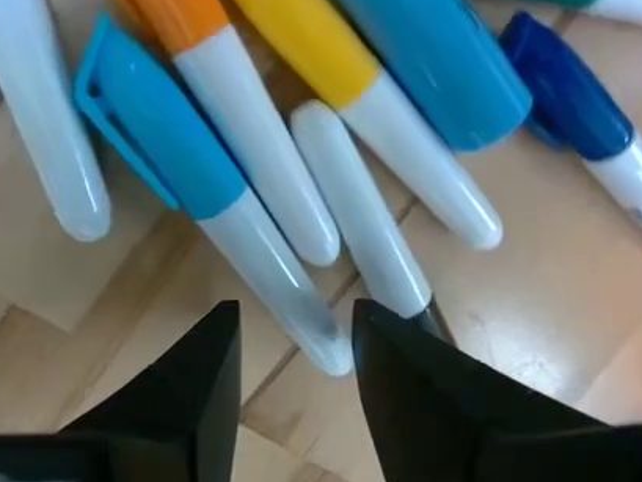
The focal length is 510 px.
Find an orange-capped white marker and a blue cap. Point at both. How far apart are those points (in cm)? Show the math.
Orange-capped white marker: at (300, 24), depth ≈ 9.1 cm
Blue cap: at (129, 96), depth ≈ 8.5 cm
Offset in the image plane ≈ 3.2 cm
Depth offset = 9.1 - 8.5 = 0.6 cm
Total distance = sqrt(offset in the image plane^2 + depth offset^2) = sqrt(3.2^2 + 0.6^2) = 3.3 cm
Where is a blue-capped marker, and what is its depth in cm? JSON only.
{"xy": [579, 120], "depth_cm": 10.9}
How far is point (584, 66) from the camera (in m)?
0.106
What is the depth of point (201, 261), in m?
0.108
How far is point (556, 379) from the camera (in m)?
0.144
